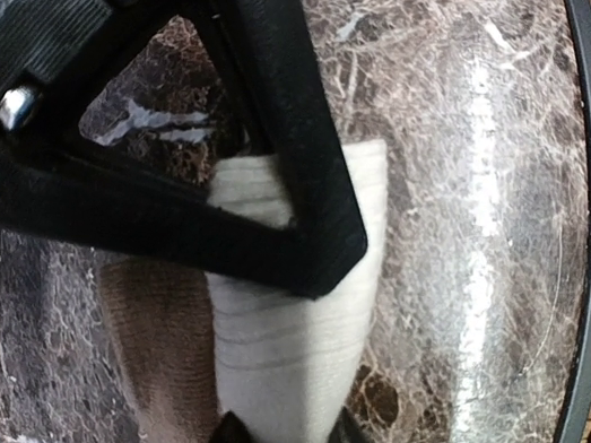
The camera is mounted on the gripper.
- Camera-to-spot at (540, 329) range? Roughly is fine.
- Close to 0.09 m.
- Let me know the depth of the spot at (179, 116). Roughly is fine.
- It's 0.11 m away.
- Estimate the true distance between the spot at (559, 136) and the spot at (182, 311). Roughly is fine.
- The distance is about 0.12 m.
